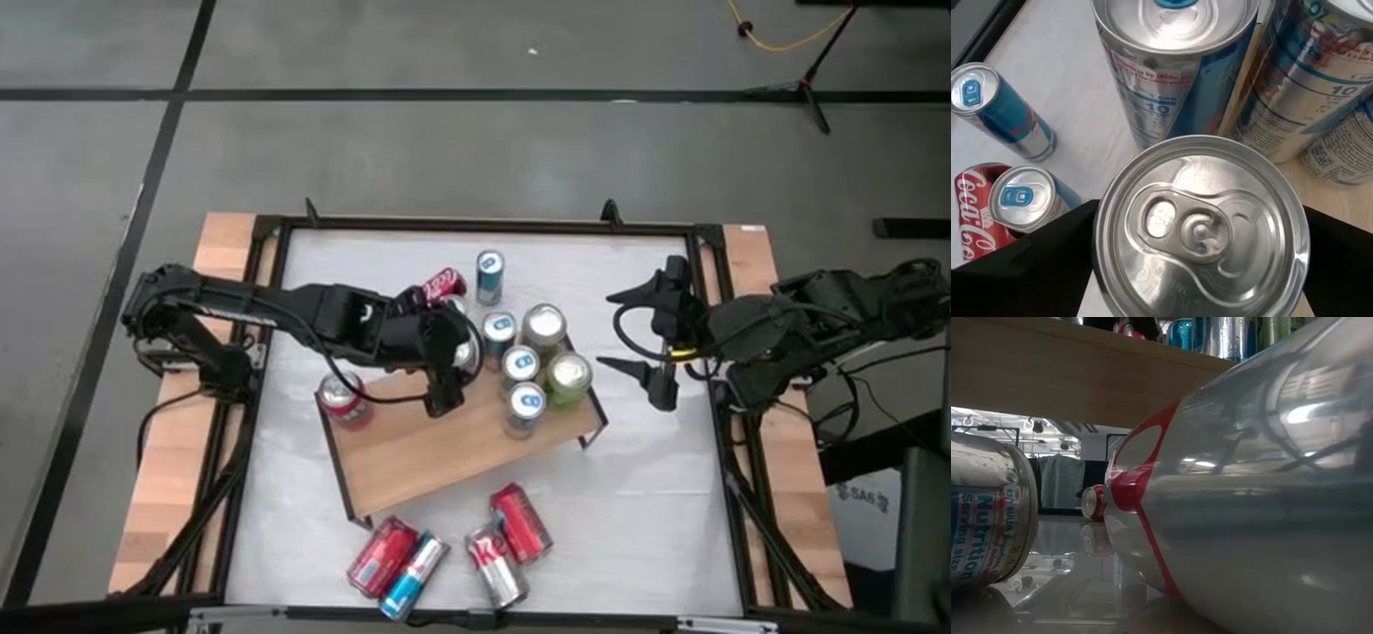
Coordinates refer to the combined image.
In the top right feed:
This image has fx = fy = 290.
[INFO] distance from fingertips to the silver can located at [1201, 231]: 39 millimetres
